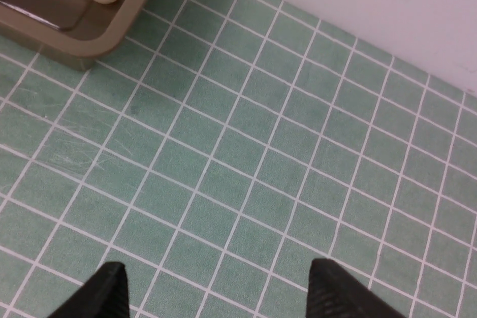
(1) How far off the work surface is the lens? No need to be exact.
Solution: 16 in
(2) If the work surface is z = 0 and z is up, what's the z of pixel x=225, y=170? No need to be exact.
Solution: 0 in
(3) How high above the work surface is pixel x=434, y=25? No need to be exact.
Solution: 2 in
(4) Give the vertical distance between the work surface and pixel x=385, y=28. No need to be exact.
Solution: 1 in
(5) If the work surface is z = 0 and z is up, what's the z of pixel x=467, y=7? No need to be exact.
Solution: 4 in
